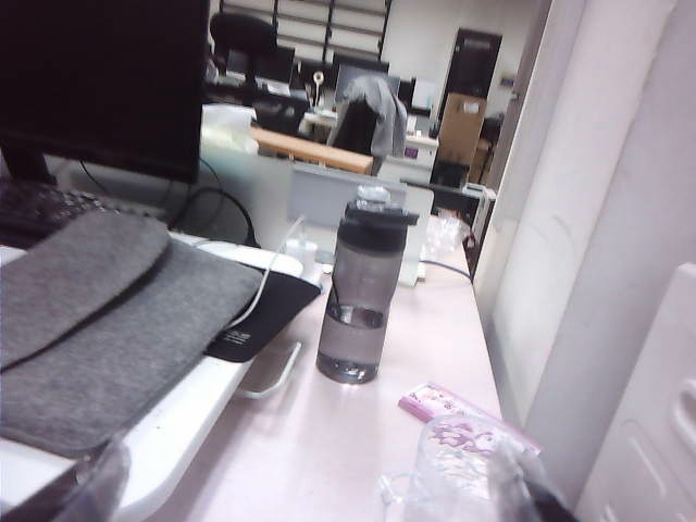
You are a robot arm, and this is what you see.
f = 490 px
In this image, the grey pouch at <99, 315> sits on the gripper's left.
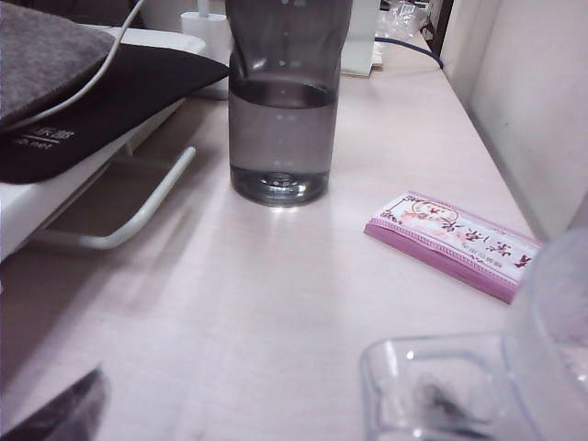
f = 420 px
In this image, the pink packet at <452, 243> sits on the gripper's right.
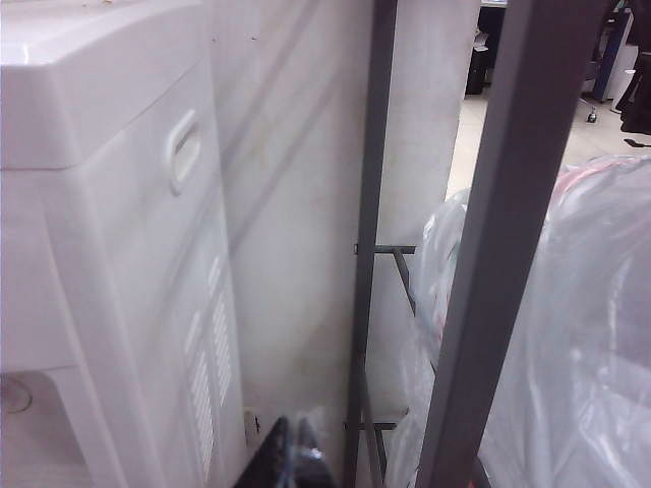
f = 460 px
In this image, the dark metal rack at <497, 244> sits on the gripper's right.
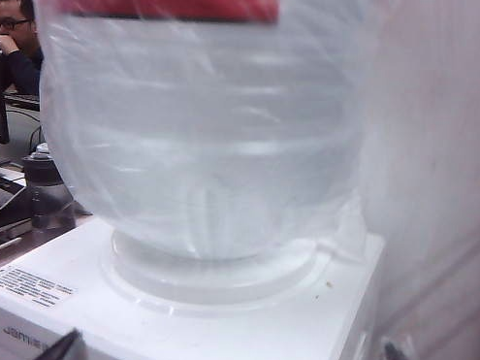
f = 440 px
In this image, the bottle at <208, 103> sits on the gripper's left.
